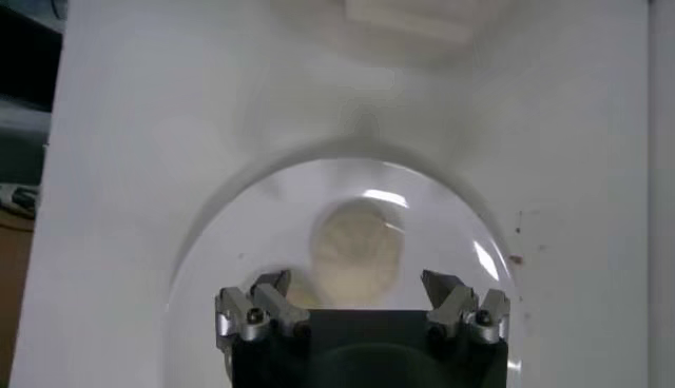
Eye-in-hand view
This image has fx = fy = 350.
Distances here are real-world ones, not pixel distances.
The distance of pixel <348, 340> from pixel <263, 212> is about 173 mm.
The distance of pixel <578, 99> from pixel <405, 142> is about 191 mm.
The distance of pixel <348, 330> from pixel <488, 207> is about 233 mm.
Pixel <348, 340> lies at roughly 143 mm from the camera.
